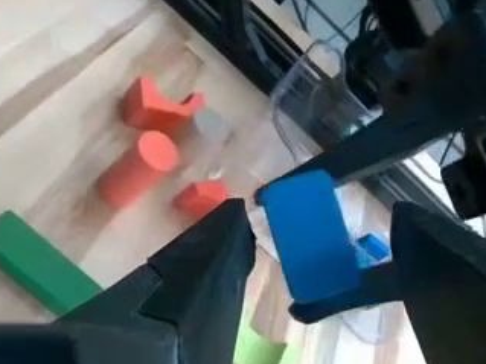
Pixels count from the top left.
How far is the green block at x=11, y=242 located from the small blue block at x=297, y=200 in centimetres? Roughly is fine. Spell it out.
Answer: Twenty-three centimetres
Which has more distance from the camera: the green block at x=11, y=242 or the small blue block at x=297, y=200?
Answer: The green block
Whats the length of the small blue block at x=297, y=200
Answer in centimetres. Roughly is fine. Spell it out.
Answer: Three centimetres
